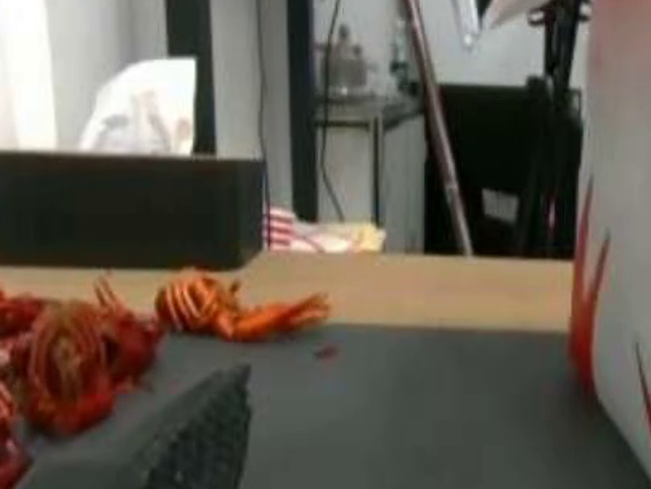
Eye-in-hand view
Between the surface at (397, 119) and the surface at (344, 156), what's closest to the camera?
Options: the surface at (397, 119) | the surface at (344, 156)
the surface at (344, 156)
Tell me the distance between the camera and the surface at (436, 8).
Options: 1.36 m | 2.81 m
2.81 m
Report the depth value at the surface at (372, 422).
Options: 0.42 m | 0.27 m
0.42 m
Using depth, how far is the surface at (624, 388) from the surface at (330, 118)?
Options: 0.68 m | 1.54 m | 1.02 m
1.54 m
